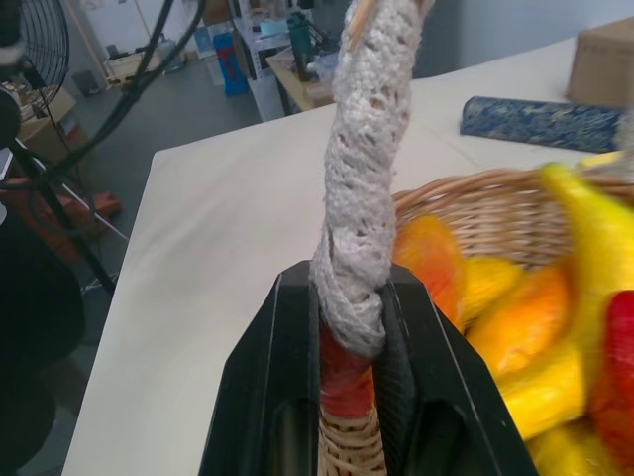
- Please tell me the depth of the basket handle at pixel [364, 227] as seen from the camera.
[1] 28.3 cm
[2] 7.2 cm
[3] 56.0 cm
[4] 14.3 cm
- [2]
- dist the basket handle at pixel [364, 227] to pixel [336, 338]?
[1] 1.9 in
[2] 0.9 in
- [2]
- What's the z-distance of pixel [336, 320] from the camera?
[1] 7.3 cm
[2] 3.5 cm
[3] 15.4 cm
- [1]
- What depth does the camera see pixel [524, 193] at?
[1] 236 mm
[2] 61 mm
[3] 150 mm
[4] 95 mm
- [1]
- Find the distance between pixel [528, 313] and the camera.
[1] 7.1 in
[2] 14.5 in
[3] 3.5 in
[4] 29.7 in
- [1]
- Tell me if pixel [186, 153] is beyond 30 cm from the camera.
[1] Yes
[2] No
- [1]
